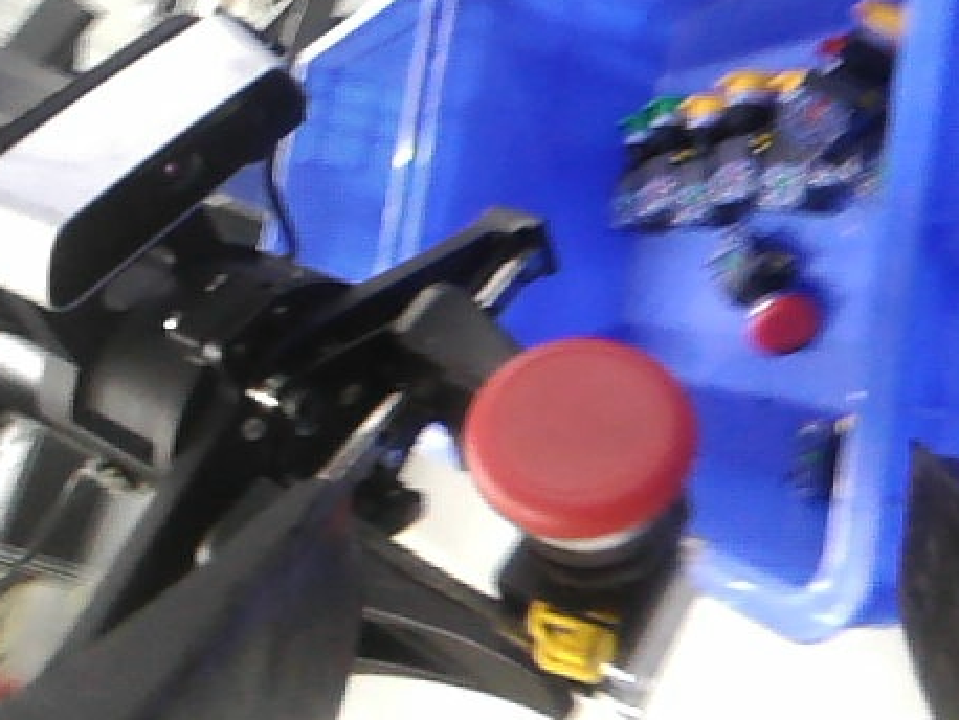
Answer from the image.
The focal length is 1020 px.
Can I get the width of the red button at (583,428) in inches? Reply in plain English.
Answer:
Probably around 1.5in.
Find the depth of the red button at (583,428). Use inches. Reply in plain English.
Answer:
It's 6.6in away.
